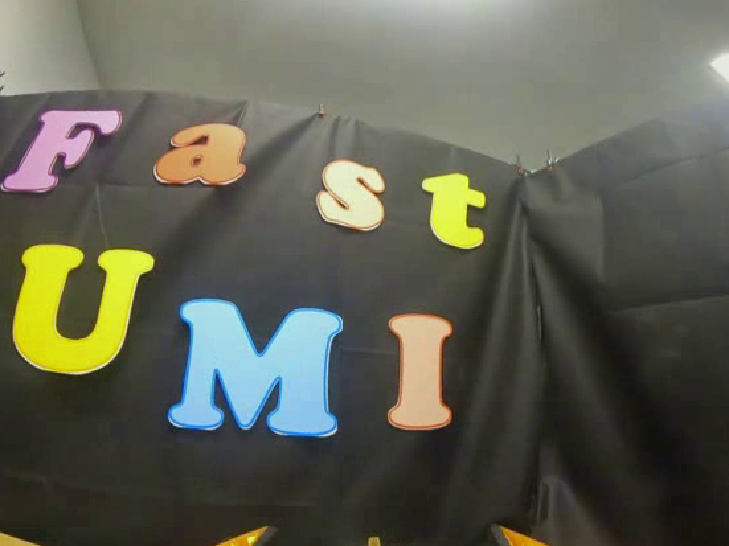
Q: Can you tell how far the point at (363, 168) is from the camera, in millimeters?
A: 1296
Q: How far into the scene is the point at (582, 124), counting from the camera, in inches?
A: 68.7
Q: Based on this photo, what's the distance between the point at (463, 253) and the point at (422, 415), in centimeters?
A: 57.5
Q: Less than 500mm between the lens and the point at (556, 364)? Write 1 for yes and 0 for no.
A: 0
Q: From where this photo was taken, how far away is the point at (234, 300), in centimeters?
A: 97.0
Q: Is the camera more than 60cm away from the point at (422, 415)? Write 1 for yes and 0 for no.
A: 1
